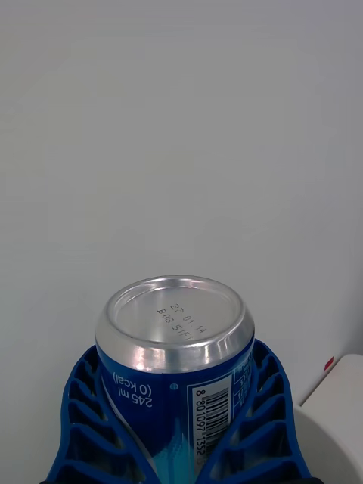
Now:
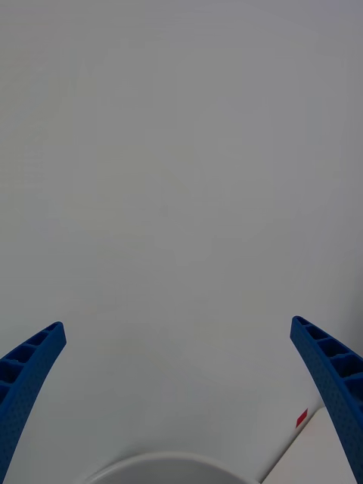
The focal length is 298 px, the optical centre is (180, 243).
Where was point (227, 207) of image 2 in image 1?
[276, 210]
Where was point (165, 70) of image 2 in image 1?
[232, 118]
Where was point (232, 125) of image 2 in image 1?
[281, 144]
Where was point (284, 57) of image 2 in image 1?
[325, 72]
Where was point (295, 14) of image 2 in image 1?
[335, 29]
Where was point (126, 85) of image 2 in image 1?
[207, 139]
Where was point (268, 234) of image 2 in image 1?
[307, 224]
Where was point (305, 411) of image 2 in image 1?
[332, 358]
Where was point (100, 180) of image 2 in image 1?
[193, 213]
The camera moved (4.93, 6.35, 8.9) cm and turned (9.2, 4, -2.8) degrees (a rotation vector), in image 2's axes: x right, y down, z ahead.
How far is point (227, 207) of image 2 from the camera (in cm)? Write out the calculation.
In image 1: (276, 210)
Lens distortion: small
With the camera's turn undone = (276, 210) rotated by (-9.2, -4, 2.8) degrees = (253, 262)
Shift in y = 262 − 207 = 55 px
Pixels from centre = 262 − 243 = 19 px
Depth = (focal length × move down − pixels from centre × move ahead) / shift = (298 × 6.35 − 19 × 8.9) / 55 = (1892.3 − 169.1) / 55 = 1723.2 / 55 = 31.3 cm
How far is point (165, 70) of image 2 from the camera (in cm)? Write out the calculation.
In image 1: (232, 118)
Lens distortion: small
With the camera's turn undone = (232, 118) rotated by (-9.2, -4, 2.8) degrees = (213, 174)
Shift in y = 174 − 70 = 104 px
Pixels from centre = 174 − 243 = -69 px
Depth = (focal length × move down − pixels from centre × move ahead) / shift = (298 × 6.35 − (-69) × 8.9) / 104 = (1892.3 − (-614.1)) / 104 = 2506.4 / 104 = 24.1 cm
